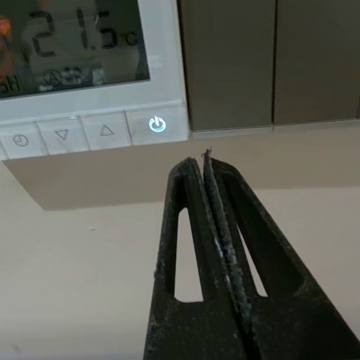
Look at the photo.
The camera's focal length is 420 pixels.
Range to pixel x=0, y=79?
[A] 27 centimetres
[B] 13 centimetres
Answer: [B] 13 centimetres
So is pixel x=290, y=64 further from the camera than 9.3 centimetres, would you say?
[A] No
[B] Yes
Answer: [B] Yes
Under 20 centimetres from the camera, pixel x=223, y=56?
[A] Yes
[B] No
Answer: [A] Yes
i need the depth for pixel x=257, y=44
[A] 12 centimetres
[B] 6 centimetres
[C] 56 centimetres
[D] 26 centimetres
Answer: [A] 12 centimetres
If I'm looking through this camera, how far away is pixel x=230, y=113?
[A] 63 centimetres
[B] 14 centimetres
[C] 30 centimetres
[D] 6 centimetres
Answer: [B] 14 centimetres
